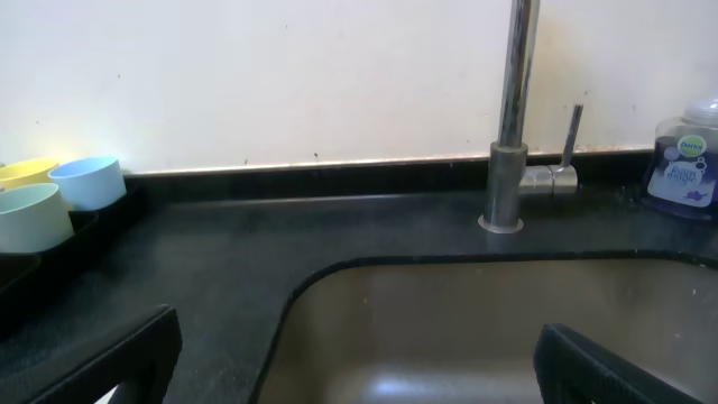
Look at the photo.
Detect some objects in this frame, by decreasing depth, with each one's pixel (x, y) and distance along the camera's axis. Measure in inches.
yellow cup: [33, 171]; 19.3 in
light blue cup: [92, 183]; 17.7 in
purple soap bottle: [681, 177]; 16.3 in
brown sink: [459, 332]; 16.2 in
metal faucet: [509, 177]; 15.0 in
light green cup: [34, 218]; 14.8 in
black tray: [29, 283]; 13.5 in

